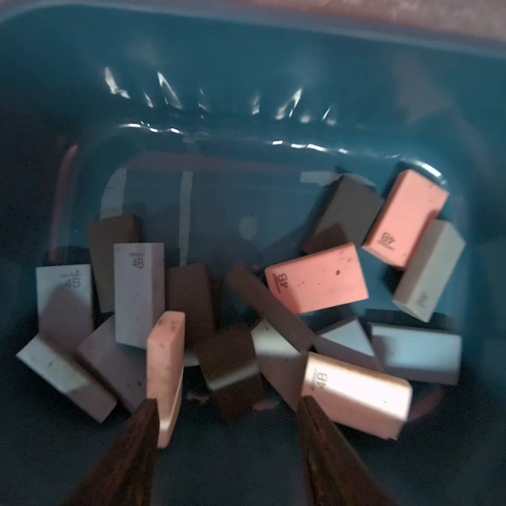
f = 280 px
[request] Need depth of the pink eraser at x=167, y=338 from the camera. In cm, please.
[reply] 11.0
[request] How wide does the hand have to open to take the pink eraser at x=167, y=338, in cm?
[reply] 1.5
